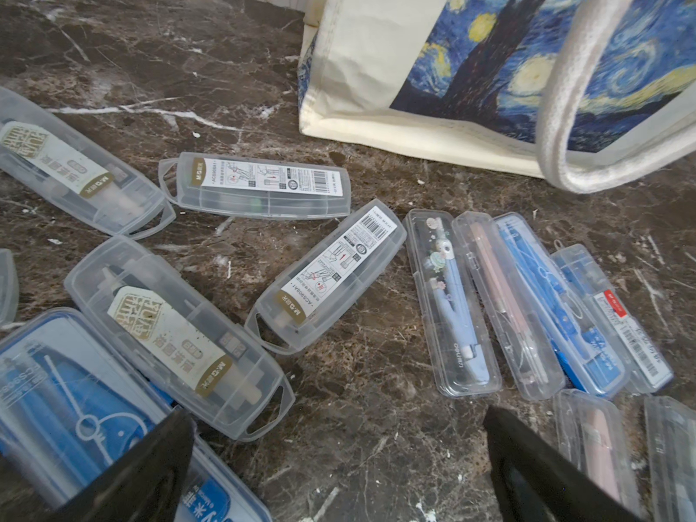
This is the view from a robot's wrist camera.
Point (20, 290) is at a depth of 16cm.
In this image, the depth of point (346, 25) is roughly 18cm.
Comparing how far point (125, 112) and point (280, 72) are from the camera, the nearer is point (125, 112).
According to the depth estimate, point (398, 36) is 19cm from the camera.
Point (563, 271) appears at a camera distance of 28cm.
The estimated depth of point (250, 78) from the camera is 28cm.
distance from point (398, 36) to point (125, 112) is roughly 21cm
